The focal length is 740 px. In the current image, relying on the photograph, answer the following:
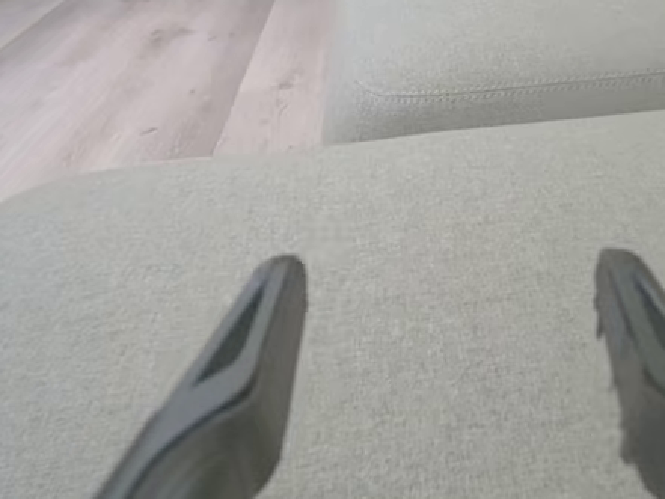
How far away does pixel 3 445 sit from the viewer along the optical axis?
0.979 feet

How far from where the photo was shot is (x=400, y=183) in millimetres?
418

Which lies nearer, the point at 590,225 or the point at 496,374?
the point at 496,374

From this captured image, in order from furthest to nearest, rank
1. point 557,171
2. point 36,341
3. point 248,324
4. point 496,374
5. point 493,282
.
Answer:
point 557,171 → point 36,341 → point 493,282 → point 496,374 → point 248,324

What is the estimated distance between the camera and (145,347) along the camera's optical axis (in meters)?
0.328

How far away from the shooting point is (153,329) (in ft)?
1.110

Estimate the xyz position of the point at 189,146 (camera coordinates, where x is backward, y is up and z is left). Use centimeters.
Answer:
(-142.1, 19.3, 26.2)

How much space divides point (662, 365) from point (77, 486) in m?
0.240

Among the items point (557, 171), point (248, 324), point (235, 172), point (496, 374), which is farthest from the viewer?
point (235, 172)

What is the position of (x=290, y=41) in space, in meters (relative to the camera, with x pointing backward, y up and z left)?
(-1.915, 0.540, 0.106)

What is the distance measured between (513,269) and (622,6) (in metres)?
0.484

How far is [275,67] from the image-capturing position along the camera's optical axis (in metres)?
1.762

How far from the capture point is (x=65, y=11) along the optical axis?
242.7 cm

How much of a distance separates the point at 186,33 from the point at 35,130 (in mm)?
631

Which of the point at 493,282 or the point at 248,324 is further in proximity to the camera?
the point at 493,282

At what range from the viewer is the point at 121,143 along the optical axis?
1.472 m

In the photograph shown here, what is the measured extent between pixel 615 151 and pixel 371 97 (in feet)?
0.969

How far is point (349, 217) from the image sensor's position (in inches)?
15.36

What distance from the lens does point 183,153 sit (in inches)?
55.10

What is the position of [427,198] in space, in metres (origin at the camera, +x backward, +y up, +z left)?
(-0.393, 0.028, -0.051)

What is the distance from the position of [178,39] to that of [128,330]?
1.827 m

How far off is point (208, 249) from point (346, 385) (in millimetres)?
135

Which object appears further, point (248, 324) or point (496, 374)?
point (496, 374)
